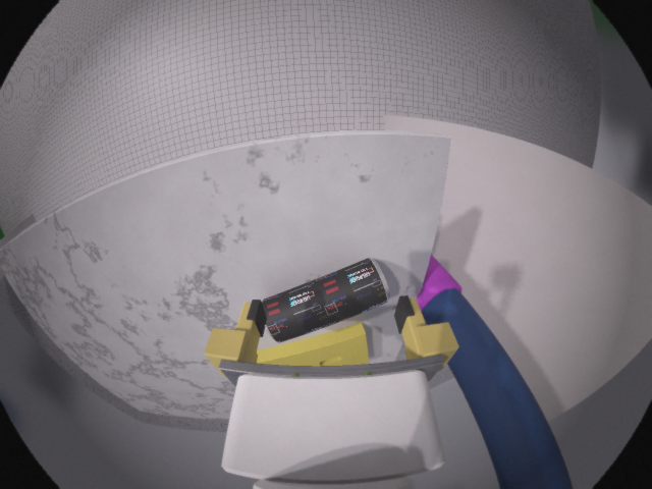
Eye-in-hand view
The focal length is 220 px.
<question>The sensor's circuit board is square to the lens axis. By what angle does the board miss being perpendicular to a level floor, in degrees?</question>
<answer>55°</answer>
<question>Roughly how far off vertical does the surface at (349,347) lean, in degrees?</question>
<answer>90°</answer>
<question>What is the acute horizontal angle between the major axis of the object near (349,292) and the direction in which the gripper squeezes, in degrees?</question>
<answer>17°</answer>
